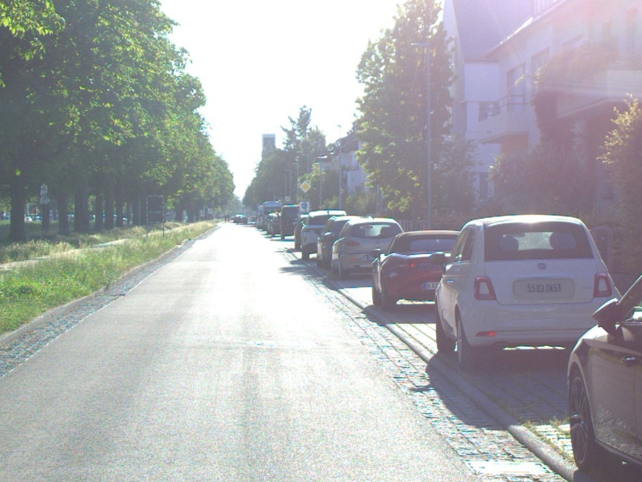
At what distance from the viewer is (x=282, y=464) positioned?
11.3m

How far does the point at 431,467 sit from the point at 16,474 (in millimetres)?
2607

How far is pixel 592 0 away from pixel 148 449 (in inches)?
1515

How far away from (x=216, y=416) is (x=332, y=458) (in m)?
2.25

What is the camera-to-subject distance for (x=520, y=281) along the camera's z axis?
57.1ft

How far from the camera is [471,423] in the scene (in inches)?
541

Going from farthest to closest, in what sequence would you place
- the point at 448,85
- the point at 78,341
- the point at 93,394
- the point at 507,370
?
the point at 448,85
the point at 78,341
the point at 507,370
the point at 93,394

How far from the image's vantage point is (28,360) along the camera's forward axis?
19.1 metres

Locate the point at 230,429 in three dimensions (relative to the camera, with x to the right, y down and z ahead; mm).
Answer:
(-653, 1361, 12956)

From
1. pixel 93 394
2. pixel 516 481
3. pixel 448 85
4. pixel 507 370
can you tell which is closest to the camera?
pixel 516 481

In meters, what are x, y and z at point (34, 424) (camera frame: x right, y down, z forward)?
(-2.15, 1.37, 13.30)

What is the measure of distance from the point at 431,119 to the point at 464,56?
292cm

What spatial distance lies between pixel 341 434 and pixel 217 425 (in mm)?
962

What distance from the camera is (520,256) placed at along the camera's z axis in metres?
17.6

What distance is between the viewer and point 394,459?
11720mm

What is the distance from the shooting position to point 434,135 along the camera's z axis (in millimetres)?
73086

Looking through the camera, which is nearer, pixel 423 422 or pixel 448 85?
pixel 423 422

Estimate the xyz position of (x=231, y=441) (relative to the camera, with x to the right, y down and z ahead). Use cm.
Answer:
(-62, 138, 1234)

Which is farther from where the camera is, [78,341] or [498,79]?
[498,79]

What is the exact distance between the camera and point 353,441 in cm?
1246

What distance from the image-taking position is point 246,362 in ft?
59.7

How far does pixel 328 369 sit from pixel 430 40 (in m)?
56.6

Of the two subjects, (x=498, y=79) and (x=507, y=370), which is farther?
(x=498, y=79)
